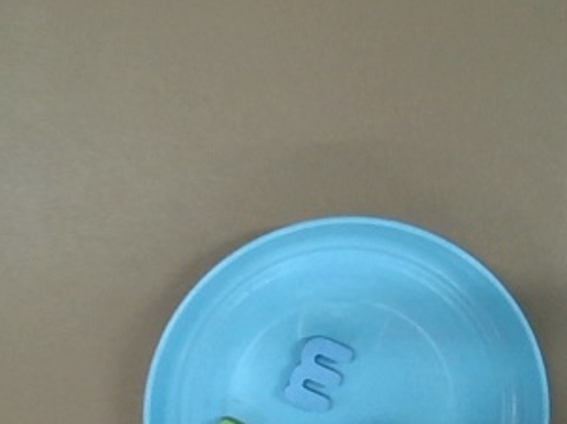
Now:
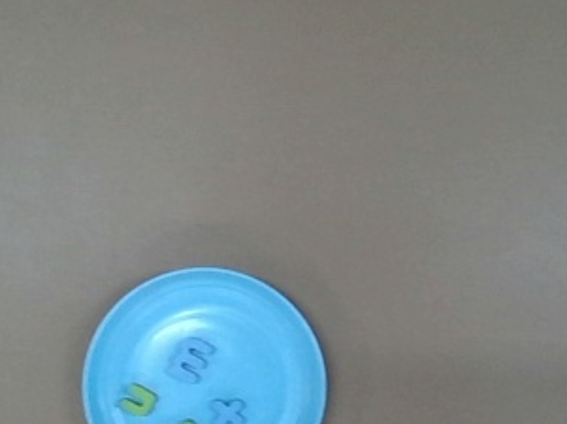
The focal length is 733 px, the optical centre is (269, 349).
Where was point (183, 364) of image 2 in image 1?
[305, 382]
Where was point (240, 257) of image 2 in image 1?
[389, 197]
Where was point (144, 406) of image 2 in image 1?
out of view
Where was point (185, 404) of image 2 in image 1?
out of view
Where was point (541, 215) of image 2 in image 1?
out of view
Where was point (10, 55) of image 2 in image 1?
out of view
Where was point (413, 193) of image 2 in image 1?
out of view
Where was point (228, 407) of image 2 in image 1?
out of view
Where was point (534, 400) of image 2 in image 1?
out of view
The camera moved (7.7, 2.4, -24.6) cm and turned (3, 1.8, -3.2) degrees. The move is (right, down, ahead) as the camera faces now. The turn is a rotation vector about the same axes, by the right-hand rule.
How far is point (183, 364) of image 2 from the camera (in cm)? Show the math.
In image 1: (305, 382)
Lens distortion: small
Corrected for the turn = (305, 382) rotated by (-3, -1.8, 3.2) degrees = (279, 422)
Parallax in x = 279 - 183 = 96 px
Pixels from centre = 279 - 269 = 10 px
Depth = (focal length × move right - pixels from centre × move ahead) / parallax = (733 × 7.7 - 10 × (-24.6)) / 96 = (5644.1 - (-246)) / 96 = 5890.1 / 96 = 61.4 cm
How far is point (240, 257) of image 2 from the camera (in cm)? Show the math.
In image 1: (389, 197)
Lens distortion: small
Corrected for the turn = (389, 197) rotated by (-3, -1.8, 3.2) degrees = (372, 243)
Parallax in x = 372 - 240 = 132 px
Pixels from centre = 372 - 269 = 103 px
Depth = (focal length × move right - pixels from centre × move ahead) / parallax = (733 × 7.7 - 103 × (-24.6)) / 132 = (5644.1 - (-2533.8)) / 132 = 8177.9 / 132 = 62.0 cm
